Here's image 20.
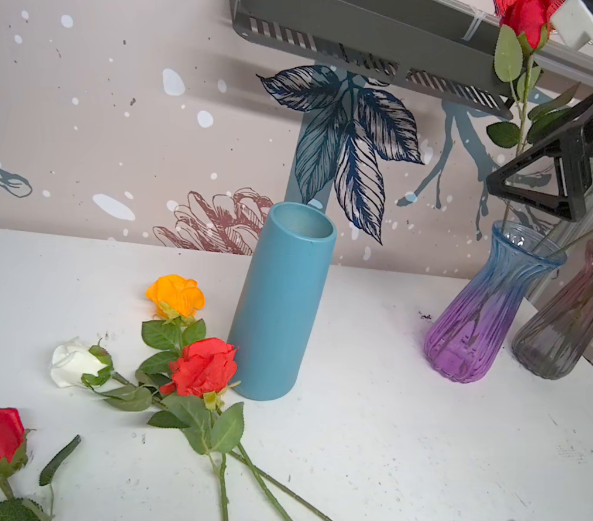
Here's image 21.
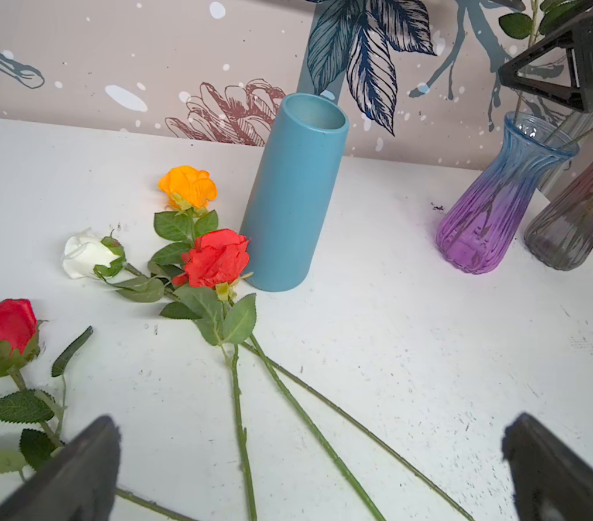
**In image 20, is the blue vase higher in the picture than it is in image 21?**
No

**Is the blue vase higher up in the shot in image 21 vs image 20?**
Yes

